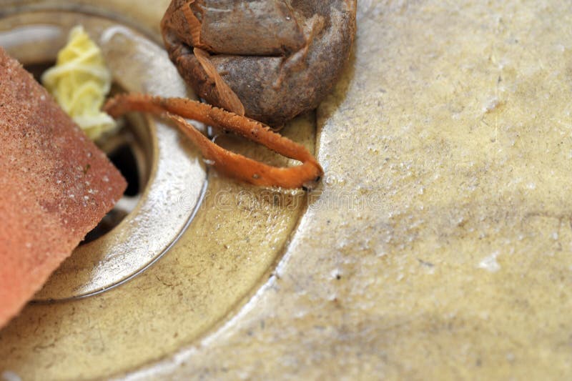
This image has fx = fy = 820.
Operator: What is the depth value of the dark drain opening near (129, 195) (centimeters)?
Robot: About 16.9 centimeters.
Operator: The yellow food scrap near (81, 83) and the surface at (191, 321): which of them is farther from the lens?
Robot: The yellow food scrap near (81, 83) is the more distant one.
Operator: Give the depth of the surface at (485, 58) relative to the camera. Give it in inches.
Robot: 5.5 inches, roughly.
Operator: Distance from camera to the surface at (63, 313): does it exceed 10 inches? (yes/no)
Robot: No
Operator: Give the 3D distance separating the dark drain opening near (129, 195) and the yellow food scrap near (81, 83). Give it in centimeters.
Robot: Best guess: 2.5 centimeters.
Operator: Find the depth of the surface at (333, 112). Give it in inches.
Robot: About 5.5 inches from the camera.
